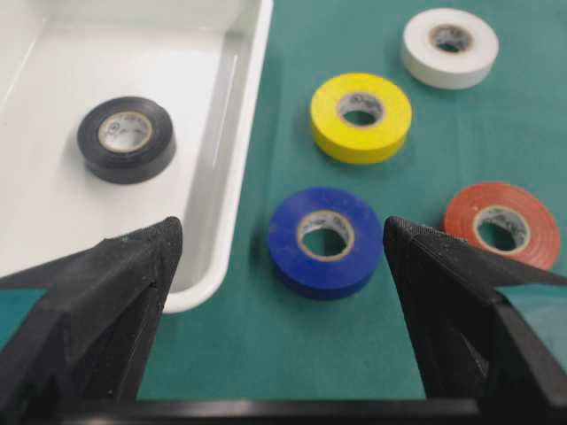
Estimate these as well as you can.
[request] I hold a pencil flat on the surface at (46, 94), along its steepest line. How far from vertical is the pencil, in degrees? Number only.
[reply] 89
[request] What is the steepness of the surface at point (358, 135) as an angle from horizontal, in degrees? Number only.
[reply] 1
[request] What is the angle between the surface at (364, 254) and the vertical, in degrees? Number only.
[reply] 86
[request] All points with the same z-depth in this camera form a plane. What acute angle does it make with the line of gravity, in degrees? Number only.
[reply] 59
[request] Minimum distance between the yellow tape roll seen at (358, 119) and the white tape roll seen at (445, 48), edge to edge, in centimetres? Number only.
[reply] 3
